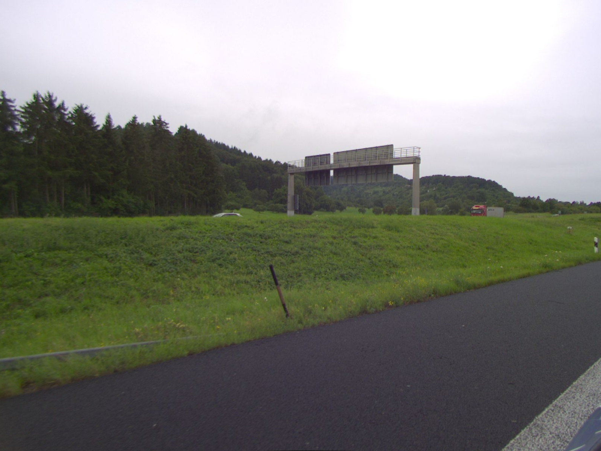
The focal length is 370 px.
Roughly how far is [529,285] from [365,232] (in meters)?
7.85

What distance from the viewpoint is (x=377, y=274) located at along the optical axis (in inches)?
442

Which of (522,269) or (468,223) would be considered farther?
(468,223)

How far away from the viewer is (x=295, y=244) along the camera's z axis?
12.4m

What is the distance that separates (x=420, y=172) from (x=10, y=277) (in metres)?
36.9

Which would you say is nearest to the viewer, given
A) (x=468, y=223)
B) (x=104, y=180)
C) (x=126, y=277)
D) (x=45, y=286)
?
(x=45, y=286)

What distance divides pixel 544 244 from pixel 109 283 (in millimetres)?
23895

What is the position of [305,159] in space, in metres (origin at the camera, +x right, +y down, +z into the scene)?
(0.80, -8.86, 51.85)

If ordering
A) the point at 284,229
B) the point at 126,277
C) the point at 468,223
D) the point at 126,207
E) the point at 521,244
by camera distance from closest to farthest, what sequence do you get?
the point at 126,277 < the point at 284,229 < the point at 521,244 < the point at 468,223 < the point at 126,207

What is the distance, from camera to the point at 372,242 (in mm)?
14501

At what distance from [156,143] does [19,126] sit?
27.8m

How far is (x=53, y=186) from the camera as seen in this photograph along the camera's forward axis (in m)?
53.0

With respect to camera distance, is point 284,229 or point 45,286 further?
point 284,229

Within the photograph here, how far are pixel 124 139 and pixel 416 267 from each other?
6353 centimetres

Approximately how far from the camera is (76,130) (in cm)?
5654

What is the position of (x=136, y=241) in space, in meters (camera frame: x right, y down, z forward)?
(-4.23, 0.39, 9.79)

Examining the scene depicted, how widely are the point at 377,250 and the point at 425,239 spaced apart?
15.9ft

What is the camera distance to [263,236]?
12.6m

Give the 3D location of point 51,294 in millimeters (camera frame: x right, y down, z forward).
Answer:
(-4335, 1164, 6654)

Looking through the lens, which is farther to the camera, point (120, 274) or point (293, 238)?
point (293, 238)

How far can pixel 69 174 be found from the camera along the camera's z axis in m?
56.8

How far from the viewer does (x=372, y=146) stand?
4369 cm

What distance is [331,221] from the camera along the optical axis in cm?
1741
